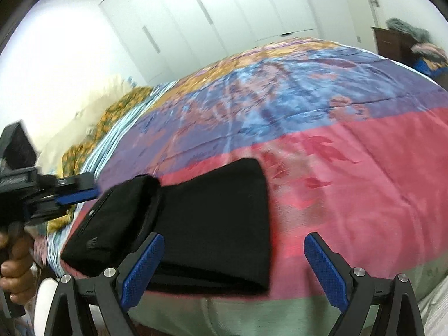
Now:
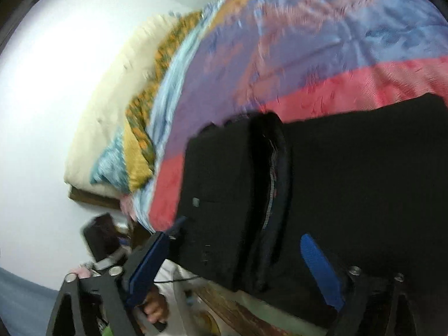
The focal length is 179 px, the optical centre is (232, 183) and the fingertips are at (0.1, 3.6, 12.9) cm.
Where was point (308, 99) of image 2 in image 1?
[186, 173]
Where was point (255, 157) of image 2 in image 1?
[140, 202]
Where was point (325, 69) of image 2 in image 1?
[203, 155]
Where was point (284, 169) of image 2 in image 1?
[154, 208]
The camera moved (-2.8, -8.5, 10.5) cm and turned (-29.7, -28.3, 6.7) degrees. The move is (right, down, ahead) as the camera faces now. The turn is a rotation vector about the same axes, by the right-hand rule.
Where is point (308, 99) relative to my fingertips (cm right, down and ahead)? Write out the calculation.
In image 1: (186, 173)
Lens distortion: too large to triangulate
Estimated depth ≈ 17.2 cm
Right of the camera ≈ 8.5 cm
Down from the camera ≈ -9.4 cm
Offset = (right, down, depth) - fingertips = (8.5, -9.4, 17.2) - (0.1, 3.6, 12.9) = (8.4, -13.0, 4.3) cm
Is that point where the fingertips would close? no
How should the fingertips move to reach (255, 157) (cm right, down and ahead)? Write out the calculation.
In image 1: (140, 202)
Lens distortion: too large to triangulate
Estimated depth ≈ 18.0 cm
Right of the camera = (x - centre x) · depth / focal length = (255 - 232) · 18.0 / 179 = 2.3 cm
Down from the camera = (y - centre y) · depth / focal length = (157 - 183) · 18.0 / 179 = -2.6 cm
Offset = (right, down, depth) - fingertips = (2.3, -2.6, 18.0) - (0.1, 3.6, 12.9) = (2.2, -6.2, 5.1) cm
Is that point where the fingertips would close? no
